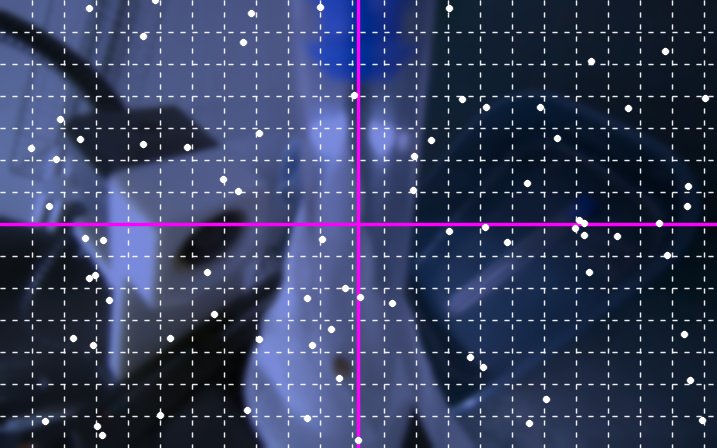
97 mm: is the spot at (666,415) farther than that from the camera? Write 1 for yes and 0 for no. 1
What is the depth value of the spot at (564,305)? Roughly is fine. About 234 mm.
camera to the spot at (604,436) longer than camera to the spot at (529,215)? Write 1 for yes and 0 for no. 0
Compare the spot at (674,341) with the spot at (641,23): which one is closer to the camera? The spot at (674,341).
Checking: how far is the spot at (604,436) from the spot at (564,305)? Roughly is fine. About 81 mm.
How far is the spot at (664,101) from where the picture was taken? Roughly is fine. About 219 mm.
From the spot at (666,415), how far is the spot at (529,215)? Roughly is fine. About 148 mm.
